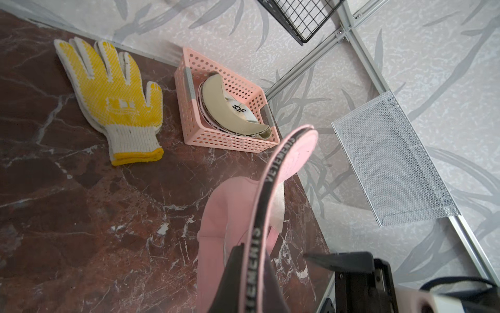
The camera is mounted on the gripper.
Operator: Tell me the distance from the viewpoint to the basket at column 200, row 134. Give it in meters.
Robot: 0.368 meters.
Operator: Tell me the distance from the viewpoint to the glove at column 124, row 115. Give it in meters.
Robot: 0.316 meters.
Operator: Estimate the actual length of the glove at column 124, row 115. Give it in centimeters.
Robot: 23.6 centimeters.
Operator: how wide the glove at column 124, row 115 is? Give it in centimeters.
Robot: 13.8 centimeters.
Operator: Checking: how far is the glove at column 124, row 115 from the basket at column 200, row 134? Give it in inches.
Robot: 5.4 inches.
